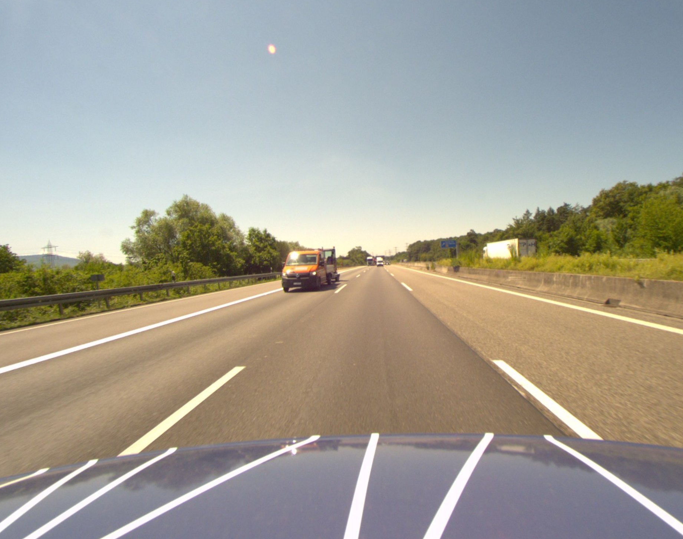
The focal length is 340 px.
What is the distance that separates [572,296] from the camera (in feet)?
36.3

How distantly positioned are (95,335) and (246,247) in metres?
36.7

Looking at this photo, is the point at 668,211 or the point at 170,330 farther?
the point at 668,211

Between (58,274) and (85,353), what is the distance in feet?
39.3

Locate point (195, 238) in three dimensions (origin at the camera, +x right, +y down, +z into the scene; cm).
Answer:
(-1587, -346, 3932)

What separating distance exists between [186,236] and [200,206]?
1056 cm

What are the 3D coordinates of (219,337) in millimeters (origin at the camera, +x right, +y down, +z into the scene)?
(-2765, 1579, 8201)

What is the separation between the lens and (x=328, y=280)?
23283 millimetres

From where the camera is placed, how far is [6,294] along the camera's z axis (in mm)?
16758

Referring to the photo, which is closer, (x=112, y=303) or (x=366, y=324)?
(x=366, y=324)

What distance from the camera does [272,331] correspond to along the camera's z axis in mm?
8634

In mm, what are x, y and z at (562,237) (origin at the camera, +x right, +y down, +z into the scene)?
(34726, -5022, 49157)

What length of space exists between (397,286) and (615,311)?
12.1m

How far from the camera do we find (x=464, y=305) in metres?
11.1

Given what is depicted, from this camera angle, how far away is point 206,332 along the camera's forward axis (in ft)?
29.5

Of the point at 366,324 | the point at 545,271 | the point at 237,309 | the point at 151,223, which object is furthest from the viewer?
the point at 151,223

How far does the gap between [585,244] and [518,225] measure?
15516 mm

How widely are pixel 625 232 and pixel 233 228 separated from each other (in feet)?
172

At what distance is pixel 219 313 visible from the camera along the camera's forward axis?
12.3 m

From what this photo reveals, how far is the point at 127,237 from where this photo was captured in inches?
1711

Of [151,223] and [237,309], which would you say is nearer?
[237,309]

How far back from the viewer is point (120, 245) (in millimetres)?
42641

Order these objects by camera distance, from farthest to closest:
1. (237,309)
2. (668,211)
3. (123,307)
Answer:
(668,211) > (123,307) > (237,309)
